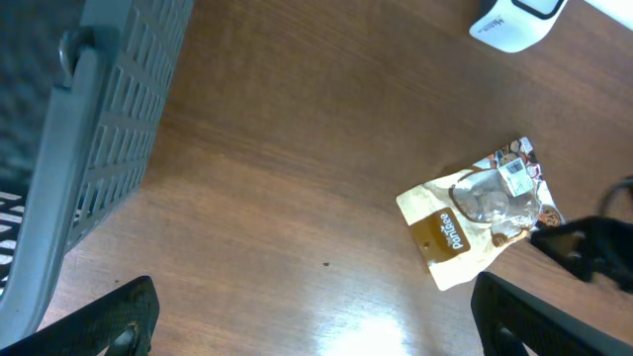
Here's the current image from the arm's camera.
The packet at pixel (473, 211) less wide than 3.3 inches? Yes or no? no
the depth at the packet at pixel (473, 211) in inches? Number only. 19.3
